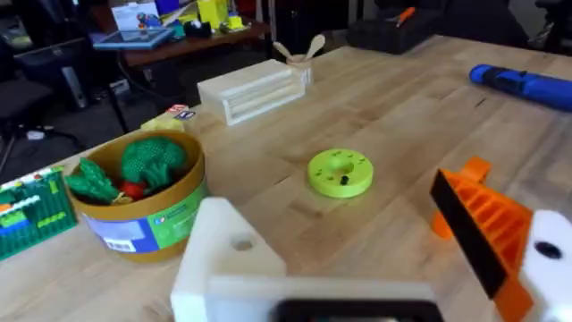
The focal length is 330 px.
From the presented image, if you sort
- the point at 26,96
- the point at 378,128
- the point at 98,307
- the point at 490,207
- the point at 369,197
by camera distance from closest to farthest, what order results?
the point at 490,207 < the point at 98,307 < the point at 369,197 < the point at 378,128 < the point at 26,96

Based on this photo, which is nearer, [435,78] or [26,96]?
[435,78]

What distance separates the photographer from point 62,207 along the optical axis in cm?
45.9

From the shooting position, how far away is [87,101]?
10.032ft

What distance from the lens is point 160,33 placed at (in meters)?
1.575

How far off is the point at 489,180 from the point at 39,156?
111.44 inches

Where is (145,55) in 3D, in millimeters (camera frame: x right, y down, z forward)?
(-607, -475, 1428)

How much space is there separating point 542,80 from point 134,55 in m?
1.440

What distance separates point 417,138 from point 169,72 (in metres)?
1.347

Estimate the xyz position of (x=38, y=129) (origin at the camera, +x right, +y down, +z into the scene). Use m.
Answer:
(-1.899, -0.272, 2.525)

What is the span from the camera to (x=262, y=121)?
62.5 centimetres

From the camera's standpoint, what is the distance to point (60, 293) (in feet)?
1.165

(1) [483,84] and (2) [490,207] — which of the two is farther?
(1) [483,84]

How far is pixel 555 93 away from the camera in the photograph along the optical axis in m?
0.562

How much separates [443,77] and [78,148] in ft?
8.354

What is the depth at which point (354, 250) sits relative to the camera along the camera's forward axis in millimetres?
366

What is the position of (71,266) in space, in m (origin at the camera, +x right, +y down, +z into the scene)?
(-0.250, 0.120, 0.384)

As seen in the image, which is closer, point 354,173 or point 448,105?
point 354,173

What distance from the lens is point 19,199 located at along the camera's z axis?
47.9 cm

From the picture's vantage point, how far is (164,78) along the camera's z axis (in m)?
1.569

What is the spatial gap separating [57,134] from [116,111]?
141.5cm

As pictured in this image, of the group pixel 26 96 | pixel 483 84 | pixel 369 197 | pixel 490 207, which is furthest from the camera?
pixel 26 96

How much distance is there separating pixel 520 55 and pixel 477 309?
0.739 meters
